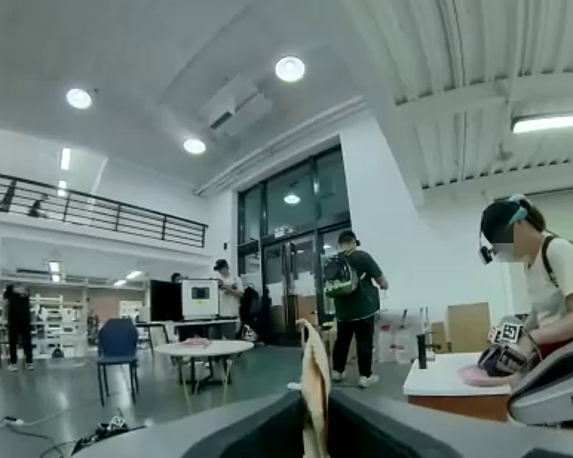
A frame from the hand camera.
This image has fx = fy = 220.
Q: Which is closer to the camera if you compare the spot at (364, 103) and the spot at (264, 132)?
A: The spot at (364, 103).
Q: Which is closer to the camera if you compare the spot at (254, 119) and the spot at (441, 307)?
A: The spot at (441, 307).
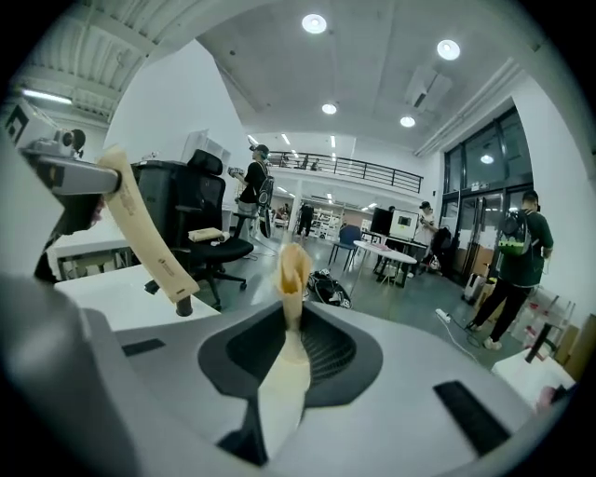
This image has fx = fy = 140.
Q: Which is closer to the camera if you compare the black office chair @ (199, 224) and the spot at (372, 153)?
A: The black office chair @ (199, 224).
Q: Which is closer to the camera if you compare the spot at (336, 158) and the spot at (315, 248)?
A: The spot at (315, 248).
